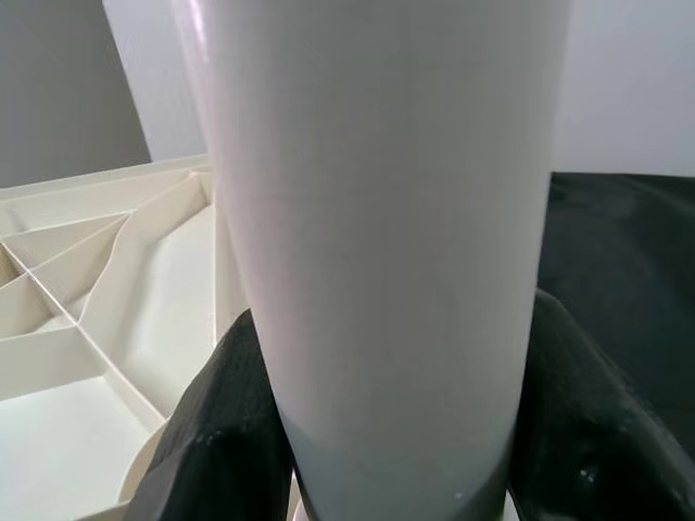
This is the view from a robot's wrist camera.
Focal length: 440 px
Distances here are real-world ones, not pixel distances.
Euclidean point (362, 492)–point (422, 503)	0.009 metres.
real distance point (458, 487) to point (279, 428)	0.026 metres.
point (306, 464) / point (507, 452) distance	0.029 metres.
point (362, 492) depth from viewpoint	0.061 metres.
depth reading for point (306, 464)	0.063 metres.
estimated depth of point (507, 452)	0.063 metres.
